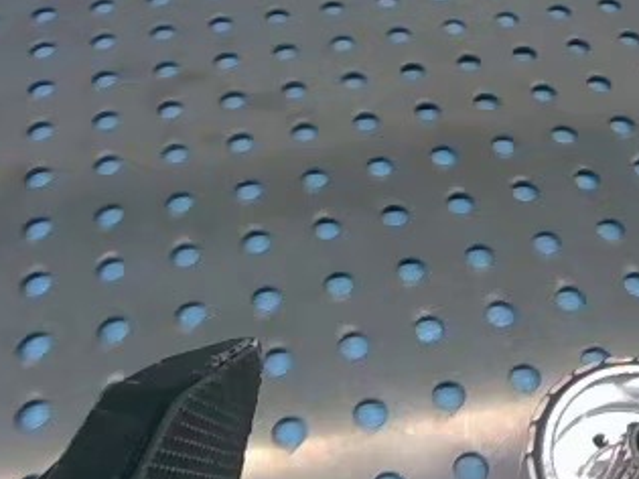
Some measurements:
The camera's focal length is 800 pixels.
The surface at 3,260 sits 24.9 centimeters from the camera.
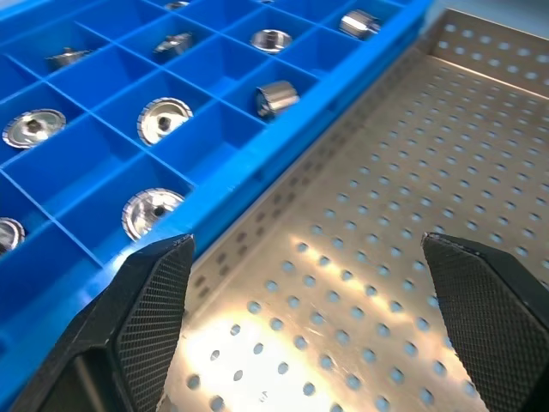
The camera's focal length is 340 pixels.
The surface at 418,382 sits 17.6 centimeters from the camera.
